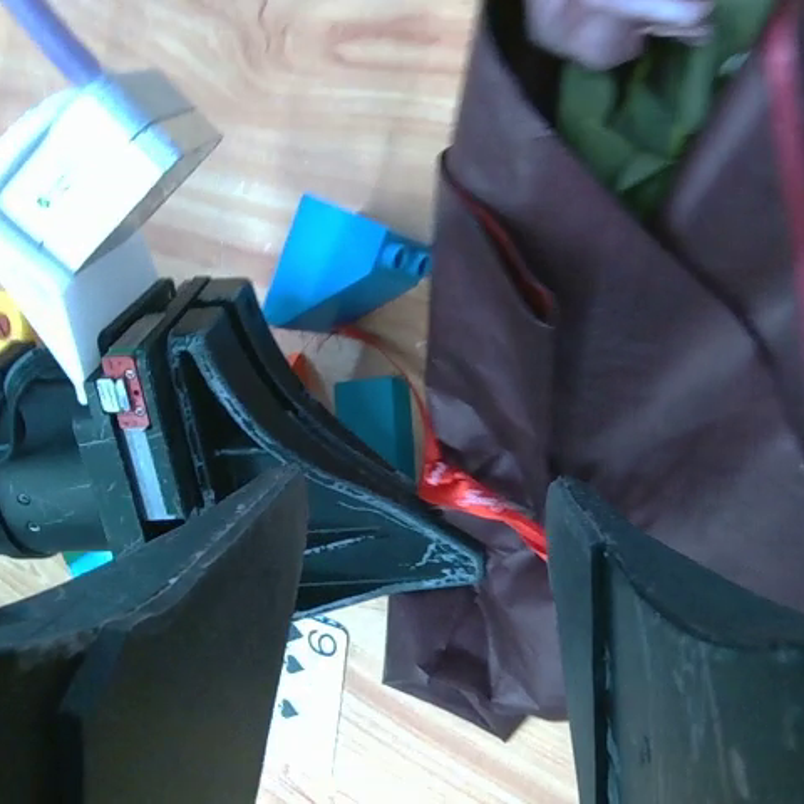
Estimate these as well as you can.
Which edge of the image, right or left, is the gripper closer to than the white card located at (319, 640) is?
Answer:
right
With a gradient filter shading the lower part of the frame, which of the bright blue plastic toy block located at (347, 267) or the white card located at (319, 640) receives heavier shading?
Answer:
the white card
